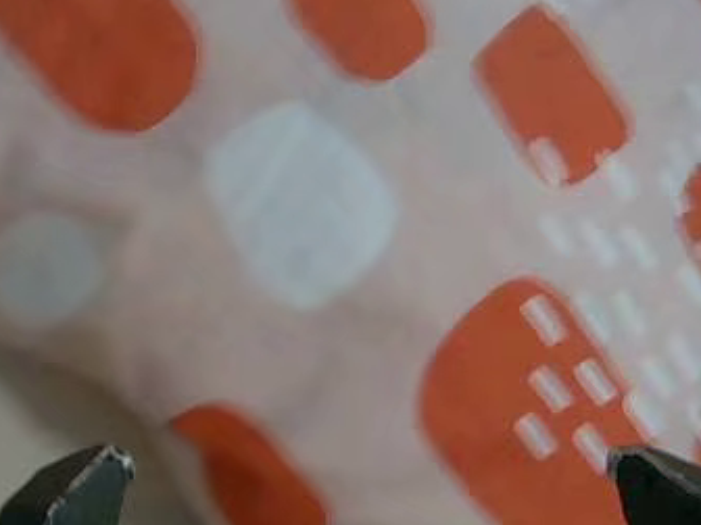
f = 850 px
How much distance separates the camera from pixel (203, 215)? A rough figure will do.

Approximately 24 cm

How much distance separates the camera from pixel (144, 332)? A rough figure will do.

Approximately 24 cm

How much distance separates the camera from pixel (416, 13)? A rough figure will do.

Approximately 26 cm

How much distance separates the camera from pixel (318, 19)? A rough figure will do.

Approximately 25 cm

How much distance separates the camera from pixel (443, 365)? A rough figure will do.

Approximately 25 cm

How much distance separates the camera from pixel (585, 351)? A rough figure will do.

Approximately 26 cm

